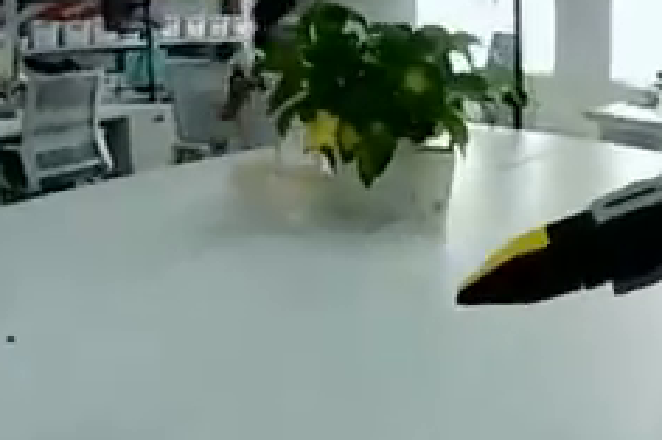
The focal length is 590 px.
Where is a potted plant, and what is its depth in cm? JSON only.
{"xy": [377, 96], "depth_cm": 78.0}
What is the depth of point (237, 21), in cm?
583.6
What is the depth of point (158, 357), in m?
0.51
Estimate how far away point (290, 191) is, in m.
0.89
